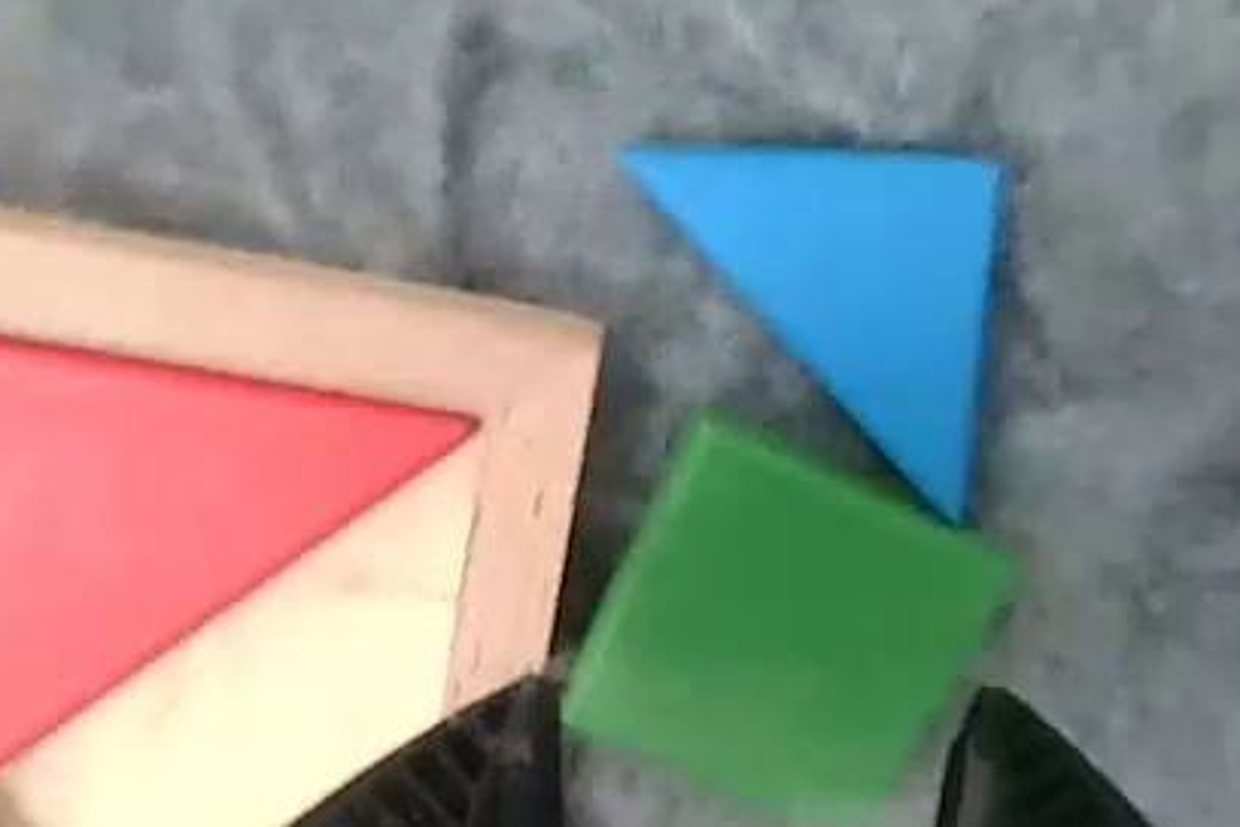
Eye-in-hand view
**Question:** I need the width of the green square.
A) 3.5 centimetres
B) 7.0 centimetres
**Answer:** A) 3.5 centimetres

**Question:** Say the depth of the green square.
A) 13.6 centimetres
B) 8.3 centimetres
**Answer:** A) 13.6 centimetres

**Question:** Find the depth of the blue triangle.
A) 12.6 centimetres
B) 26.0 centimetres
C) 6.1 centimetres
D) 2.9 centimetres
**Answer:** A) 12.6 centimetres

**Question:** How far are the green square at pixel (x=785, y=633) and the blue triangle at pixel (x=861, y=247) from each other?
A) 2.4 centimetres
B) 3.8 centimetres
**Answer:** B) 3.8 centimetres

